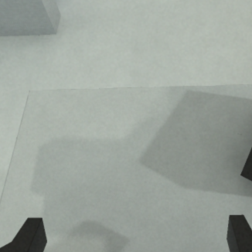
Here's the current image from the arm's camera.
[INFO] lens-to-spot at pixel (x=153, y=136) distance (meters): 0.2
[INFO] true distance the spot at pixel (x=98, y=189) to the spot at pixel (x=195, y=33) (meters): 1.4
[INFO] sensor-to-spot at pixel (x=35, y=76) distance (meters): 1.5
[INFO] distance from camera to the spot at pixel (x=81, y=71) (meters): 1.4
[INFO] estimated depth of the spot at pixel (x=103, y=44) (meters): 1.5
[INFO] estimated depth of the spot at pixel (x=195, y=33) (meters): 1.5
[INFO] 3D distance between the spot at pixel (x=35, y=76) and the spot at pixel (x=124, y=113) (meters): 1.3
